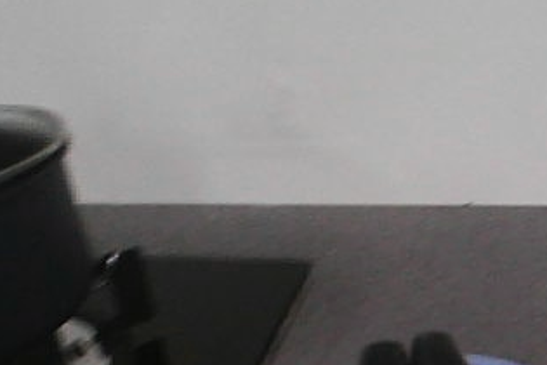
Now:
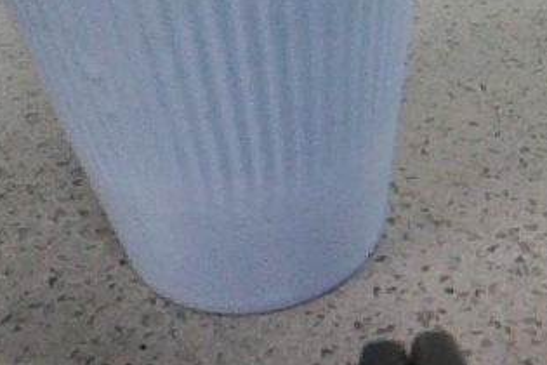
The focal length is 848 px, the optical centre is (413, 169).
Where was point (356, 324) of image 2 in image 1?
out of view
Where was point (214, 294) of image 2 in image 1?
out of view
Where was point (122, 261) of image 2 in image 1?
out of view
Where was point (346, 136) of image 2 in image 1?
out of view
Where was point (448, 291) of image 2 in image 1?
out of view
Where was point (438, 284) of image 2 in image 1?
out of view
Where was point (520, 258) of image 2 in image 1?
out of view
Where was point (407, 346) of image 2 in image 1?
on the gripper
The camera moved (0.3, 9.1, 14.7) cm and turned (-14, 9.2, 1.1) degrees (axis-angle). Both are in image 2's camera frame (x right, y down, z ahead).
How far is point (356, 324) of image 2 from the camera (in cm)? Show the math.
Same point in image 1: out of view, so can't triangulate
Depth: about 16.9 cm
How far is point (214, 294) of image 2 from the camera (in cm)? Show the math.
Same point in image 1: out of view, so can't triangulate
Depth: about 16.6 cm
